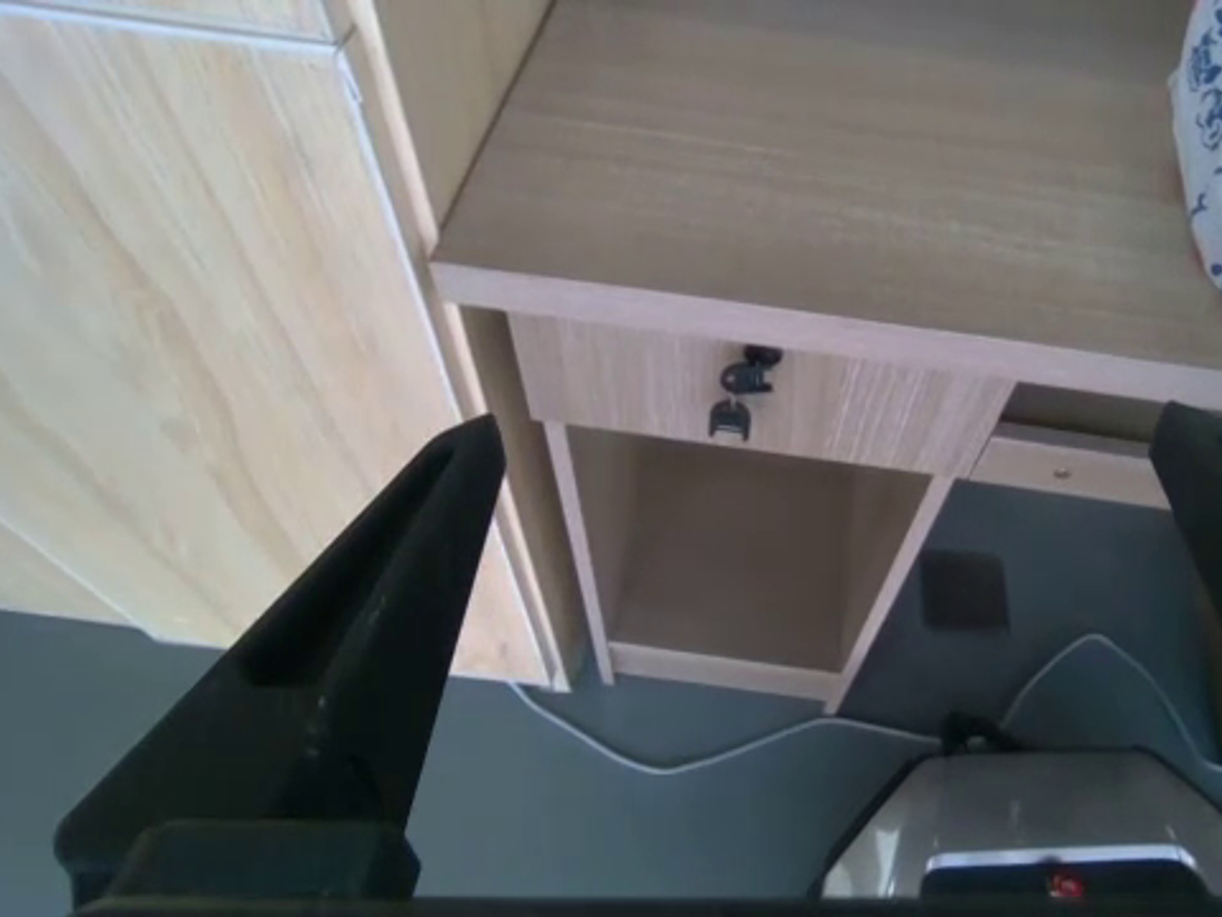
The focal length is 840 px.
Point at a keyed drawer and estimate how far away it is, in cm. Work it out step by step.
Pixel: (625, 380)
Endpoints: (521, 365), (988, 429)
Size in the image = √((988 - 521)² + (429 - 365)²) = 471 px
Physical size ≈ 28.7 cm
Distance from the camera = focal length × physical size / size in the image = 840 × 28.7 / 471 = 51.2 cm
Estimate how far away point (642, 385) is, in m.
0.512
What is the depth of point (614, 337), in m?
0.482
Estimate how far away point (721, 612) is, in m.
0.966
